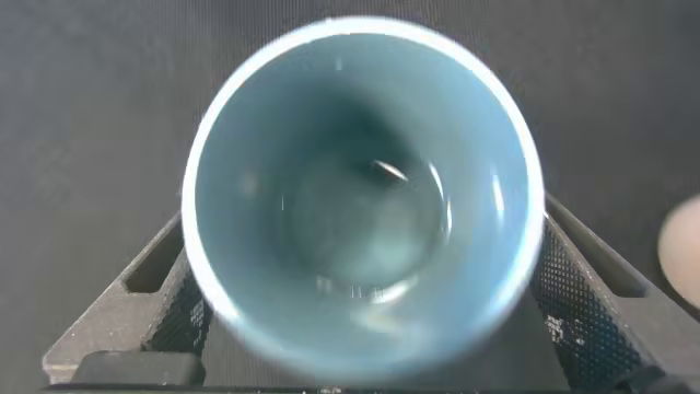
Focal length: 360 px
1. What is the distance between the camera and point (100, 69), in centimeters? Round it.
That's 18 centimeters.
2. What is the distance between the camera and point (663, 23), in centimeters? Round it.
That's 17 centimeters.
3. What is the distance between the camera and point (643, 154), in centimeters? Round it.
That's 17 centimeters.
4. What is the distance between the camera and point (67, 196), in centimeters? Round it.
That's 17 centimeters.
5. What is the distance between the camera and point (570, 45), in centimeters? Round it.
That's 17 centimeters.
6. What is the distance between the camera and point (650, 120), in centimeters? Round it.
That's 17 centimeters.
